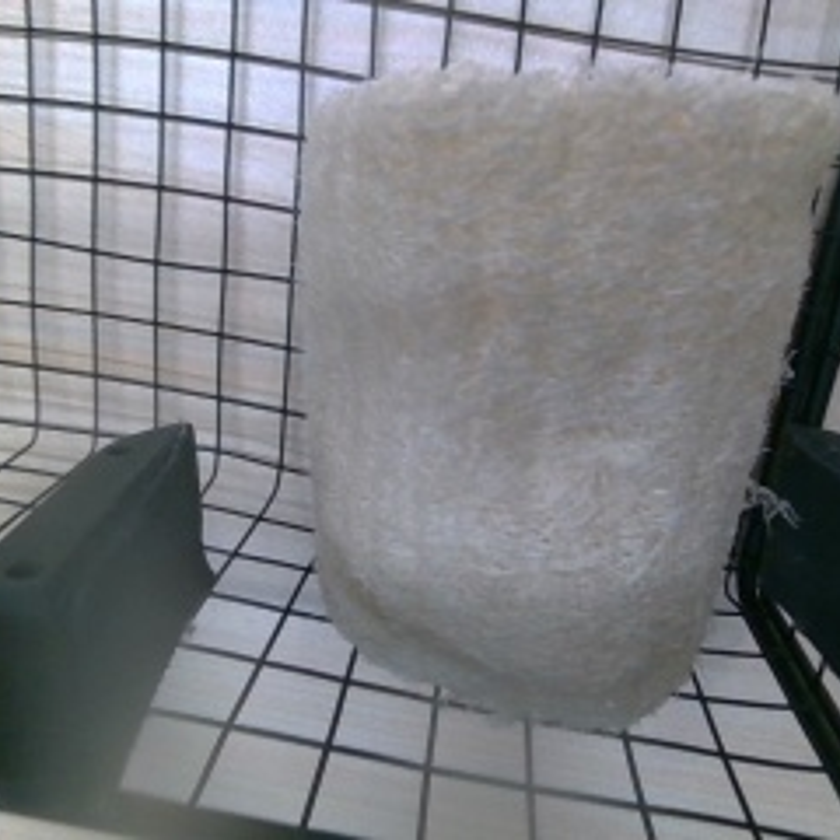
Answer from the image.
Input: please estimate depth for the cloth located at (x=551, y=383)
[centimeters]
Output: about 8.1 centimeters
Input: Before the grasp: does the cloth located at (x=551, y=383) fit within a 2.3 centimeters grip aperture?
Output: no
